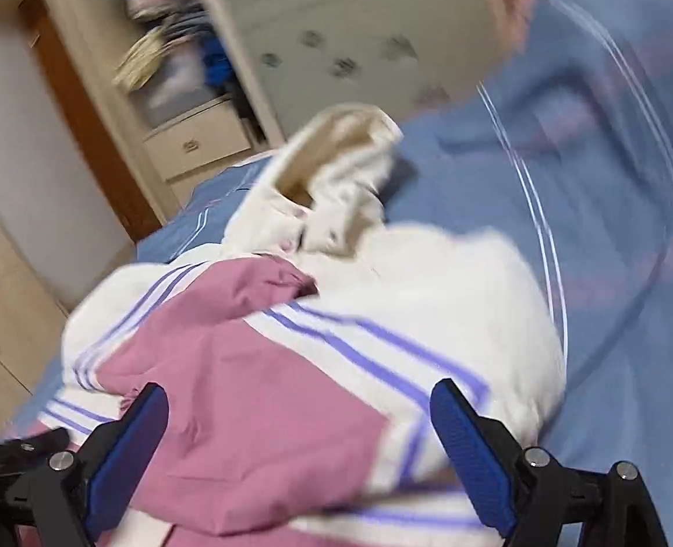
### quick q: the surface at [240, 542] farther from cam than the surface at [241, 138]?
No.

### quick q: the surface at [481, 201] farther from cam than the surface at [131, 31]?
No.

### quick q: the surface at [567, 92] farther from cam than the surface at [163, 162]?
No.

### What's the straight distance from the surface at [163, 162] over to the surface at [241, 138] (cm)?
Approx. 34.9 centimetres.

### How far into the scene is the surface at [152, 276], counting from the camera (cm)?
Approx. 38.4 centimetres.

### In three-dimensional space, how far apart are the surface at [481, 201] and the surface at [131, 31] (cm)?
Approx. 145.6 centimetres.

